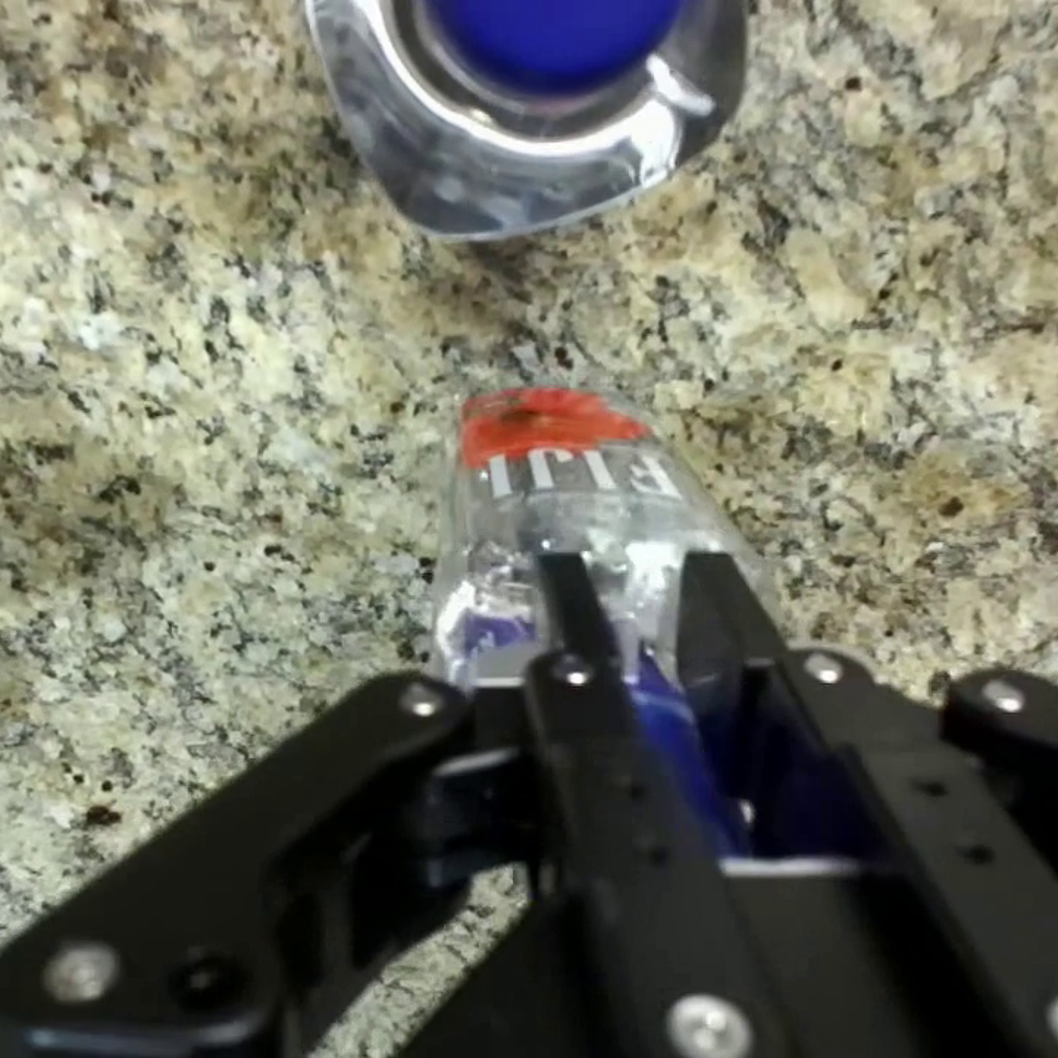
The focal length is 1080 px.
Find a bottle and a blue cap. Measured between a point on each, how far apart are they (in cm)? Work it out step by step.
Bottle: pixel (519, 97), depth ≈ 12.9 cm
Blue cap: pixel (551, 46), depth ≈ 11.5 cm
Gap in the image plane ≈ 0.3 cm
Depth gap = 12.9 - 11.5 = 1.4 cm
Distance = sqrt(gap in the image plane^2 + depth gap^2) = sqrt(0.3^2 + 1.4^2) = 1.4 cm
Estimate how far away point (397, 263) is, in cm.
30.0
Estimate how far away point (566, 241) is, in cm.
29.8
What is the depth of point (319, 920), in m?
0.111
